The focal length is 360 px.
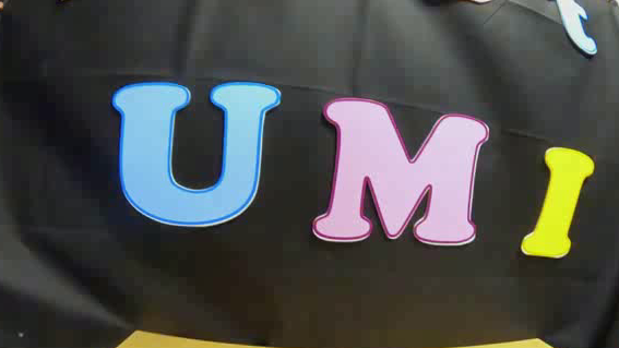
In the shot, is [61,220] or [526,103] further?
[526,103]

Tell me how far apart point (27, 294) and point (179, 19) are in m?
0.749

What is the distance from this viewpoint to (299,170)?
2.226 ft

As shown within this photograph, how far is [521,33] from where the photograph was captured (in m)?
0.720

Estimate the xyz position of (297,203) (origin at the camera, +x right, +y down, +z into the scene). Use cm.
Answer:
(-2.4, 6.5, 67.8)

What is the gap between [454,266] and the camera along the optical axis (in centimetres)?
70.3

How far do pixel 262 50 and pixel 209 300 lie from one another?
1.986 feet

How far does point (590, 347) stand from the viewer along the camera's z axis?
2.348 ft

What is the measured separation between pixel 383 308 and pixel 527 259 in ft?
1.284

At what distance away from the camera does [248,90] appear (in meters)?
0.667

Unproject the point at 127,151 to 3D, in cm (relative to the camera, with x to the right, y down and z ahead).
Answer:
(-36.2, -6.3, 63.2)

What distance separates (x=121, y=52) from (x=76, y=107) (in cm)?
16.1

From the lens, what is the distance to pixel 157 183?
0.639 meters

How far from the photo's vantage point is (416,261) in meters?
0.698

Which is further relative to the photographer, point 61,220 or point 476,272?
point 476,272

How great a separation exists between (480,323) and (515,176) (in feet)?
1.371

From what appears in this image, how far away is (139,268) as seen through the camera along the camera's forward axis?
0.657 meters

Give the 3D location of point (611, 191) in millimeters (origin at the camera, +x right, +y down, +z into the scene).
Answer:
(861, 13, 722)

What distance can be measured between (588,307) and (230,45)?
124.5 cm

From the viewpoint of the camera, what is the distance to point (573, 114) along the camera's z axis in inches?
28.37
